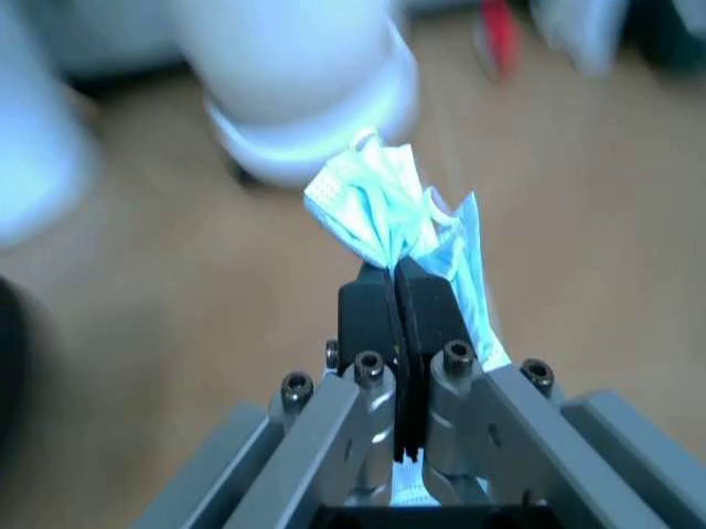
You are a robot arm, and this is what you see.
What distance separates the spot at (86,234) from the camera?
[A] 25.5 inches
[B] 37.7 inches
[A]
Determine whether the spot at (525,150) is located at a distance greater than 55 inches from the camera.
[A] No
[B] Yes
[A]
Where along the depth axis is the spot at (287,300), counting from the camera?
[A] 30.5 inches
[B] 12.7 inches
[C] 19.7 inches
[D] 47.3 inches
[C]
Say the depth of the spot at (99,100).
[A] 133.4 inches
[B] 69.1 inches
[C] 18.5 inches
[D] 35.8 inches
[D]
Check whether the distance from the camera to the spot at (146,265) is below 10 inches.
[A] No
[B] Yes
[A]
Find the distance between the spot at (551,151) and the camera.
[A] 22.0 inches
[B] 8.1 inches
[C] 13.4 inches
[A]
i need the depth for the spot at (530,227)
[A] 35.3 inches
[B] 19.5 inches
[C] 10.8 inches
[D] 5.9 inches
[B]
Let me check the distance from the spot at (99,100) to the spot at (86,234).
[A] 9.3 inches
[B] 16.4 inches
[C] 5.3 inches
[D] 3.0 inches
[B]
